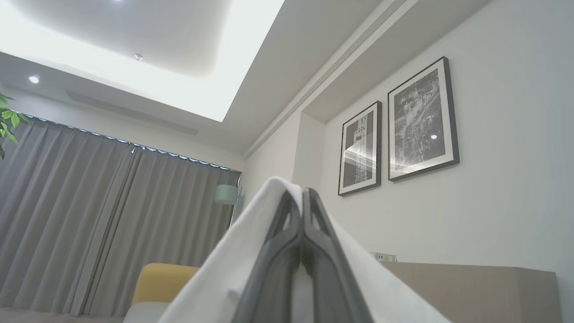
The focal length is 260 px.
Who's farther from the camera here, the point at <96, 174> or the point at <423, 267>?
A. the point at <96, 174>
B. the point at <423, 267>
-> A
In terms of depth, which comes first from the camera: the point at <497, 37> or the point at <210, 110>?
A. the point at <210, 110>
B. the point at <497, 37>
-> B
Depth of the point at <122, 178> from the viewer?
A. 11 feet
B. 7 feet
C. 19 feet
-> A
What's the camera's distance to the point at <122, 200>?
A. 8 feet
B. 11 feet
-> B
